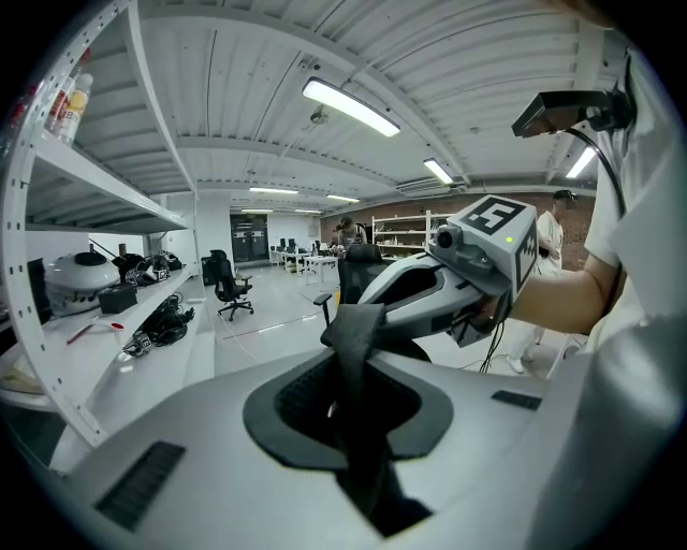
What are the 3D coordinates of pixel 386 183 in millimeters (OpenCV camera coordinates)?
(1287, -2607, 4239)

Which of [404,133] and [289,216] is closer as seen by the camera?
[404,133]

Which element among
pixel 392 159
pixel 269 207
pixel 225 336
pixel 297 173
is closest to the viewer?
pixel 225 336

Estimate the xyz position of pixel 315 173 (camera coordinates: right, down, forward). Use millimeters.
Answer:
(-693, -2544, 3715)

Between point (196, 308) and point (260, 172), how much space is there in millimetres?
3515

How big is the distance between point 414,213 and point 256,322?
16.859ft

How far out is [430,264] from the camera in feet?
0.52

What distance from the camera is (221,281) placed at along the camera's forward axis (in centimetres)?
225.8

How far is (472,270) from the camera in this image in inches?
4.84

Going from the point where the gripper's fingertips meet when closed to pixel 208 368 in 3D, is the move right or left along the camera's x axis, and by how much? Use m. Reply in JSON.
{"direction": "left", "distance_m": 1.274}

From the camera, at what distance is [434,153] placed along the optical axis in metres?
2.48

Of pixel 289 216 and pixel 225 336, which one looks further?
pixel 289 216

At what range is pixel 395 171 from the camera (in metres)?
3.65

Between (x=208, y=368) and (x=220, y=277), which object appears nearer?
(x=208, y=368)

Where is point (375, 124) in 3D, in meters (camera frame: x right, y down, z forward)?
(0.374, -1.705, 1.443)

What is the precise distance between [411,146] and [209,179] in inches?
186.68

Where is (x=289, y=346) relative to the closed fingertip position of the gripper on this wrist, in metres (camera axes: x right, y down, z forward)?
(-0.696, 0.896, 1.836)

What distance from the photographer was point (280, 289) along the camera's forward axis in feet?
12.86

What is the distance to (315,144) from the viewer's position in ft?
8.09

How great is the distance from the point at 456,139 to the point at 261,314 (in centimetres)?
452.5

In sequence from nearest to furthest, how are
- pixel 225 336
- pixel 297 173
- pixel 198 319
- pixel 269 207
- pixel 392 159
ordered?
pixel 198 319
pixel 225 336
pixel 392 159
pixel 297 173
pixel 269 207

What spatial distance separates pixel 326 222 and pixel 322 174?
190.8 centimetres

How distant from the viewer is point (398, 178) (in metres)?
4.16

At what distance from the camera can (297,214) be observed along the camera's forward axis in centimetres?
524.3

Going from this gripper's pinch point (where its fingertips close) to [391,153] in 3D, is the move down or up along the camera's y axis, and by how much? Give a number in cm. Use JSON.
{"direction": "up", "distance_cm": 247.2}

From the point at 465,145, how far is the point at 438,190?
205.0cm

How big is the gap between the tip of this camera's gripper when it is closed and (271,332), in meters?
2.47
